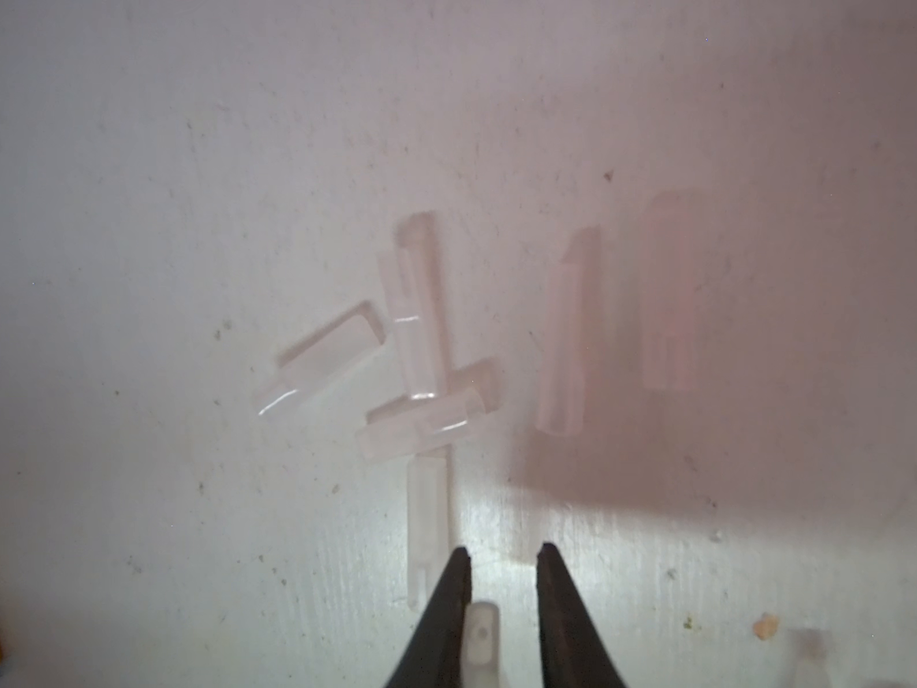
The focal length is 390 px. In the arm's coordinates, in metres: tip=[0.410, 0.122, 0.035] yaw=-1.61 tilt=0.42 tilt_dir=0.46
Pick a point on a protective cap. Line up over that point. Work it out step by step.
Protective cap: pixel (482, 636)
Spot straight below the gripper: (526, 516)
Gap right in the picture ≈ 0.001 m
Gap up in the picture ≈ 0.005 m, ignoring height (the point only appears below the landing spot because of the viewpoint)
Picture right, in the arm's axes = (cos(yaw), sin(yaw)) = (cos(-1.61), sin(-1.61)) = (-0.039, -0.999)
Picture up, in the arm's axes = (-sin(yaw), cos(yaw)) = (0.999, -0.039)
Move = gap right × picture right + gap up × picture up = 0.001 × (-0.039, -0.999) + 0.005 × (0.999, -0.039) = (0.005, -0.001) m
Target = tip + move = (0.410, 0.122) + (0.005, -0.001) = (0.415, 0.121) m
Length of the move = √(0.005² + (-0.001)²) = 0.005 m
Lined up before the move (within 0.02 m)? 0.005 < 0.02, so yes
